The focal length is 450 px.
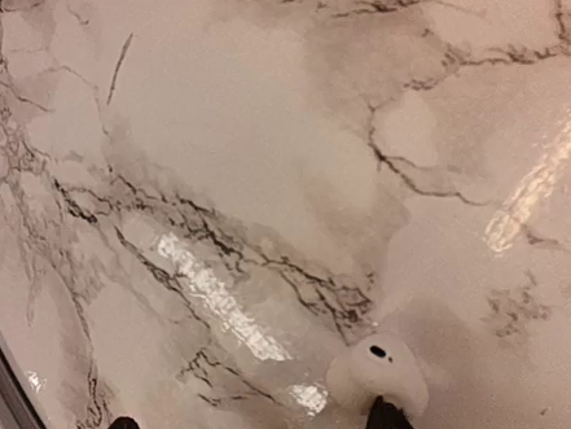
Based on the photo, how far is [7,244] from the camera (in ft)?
0.544

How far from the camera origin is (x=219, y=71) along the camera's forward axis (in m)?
0.134

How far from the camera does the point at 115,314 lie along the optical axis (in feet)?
0.455

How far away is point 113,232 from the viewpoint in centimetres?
14.3

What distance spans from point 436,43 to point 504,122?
2.8cm

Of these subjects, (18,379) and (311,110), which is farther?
(18,379)

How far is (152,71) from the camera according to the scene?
0.475ft

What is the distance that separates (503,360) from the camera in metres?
0.096

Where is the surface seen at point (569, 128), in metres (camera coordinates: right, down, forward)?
(0.071, -0.021, 0.096)

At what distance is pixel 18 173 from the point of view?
168 mm

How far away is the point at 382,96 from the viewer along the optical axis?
0.114 metres

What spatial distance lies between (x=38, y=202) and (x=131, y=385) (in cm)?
8.2

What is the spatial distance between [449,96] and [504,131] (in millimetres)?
17

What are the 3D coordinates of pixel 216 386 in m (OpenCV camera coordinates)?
(-0.019, 0.050, 0.122)

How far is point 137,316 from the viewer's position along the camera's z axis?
0.443 ft

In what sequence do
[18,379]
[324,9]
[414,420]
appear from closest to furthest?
1. [414,420]
2. [324,9]
3. [18,379]

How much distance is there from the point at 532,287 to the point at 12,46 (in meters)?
0.238

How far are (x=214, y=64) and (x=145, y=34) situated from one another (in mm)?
36

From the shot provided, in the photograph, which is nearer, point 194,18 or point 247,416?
point 247,416

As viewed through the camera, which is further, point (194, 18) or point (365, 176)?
point (194, 18)

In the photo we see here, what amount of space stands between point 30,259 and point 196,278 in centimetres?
8.1

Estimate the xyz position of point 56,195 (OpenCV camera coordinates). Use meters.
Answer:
(-0.088, -0.007, 0.156)

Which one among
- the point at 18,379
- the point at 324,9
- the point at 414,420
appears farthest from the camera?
the point at 18,379
